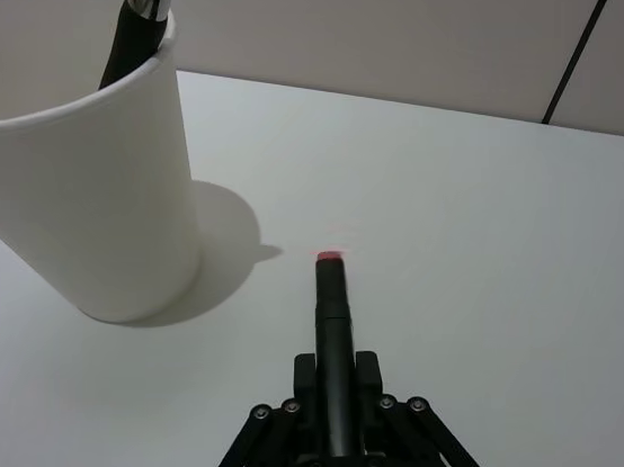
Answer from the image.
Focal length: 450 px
Operator: camera to the pen holder near column 80, row 191 distance pls
Answer in millimeters. No need to be exact.
Robot: 130 mm
Operator: Measure the pen holder near column 80, row 191 to point column 146, row 306, straight line. Answer in millimeters. No need to be exact.
Robot: 79 mm
Operator: Is point column 76, row 30 further away from the camera than point column 434, row 441?
Robot: yes
Operator: How far from point column 434, row 441 is point column 524, row 307 (millimeters)? No need to be exact.
Robot: 108 mm
Operator: depth of point column 212, row 168
Answer in millimeters. No need to be exact.
Robot: 264 mm
Operator: Tell me if point column 0, row 204 is nearer to the camera than 50 mm.
Robot: no
Operator: Depth order question: does point column 484, row 2 come after point column 524, row 307 going away from the camera?
Robot: yes
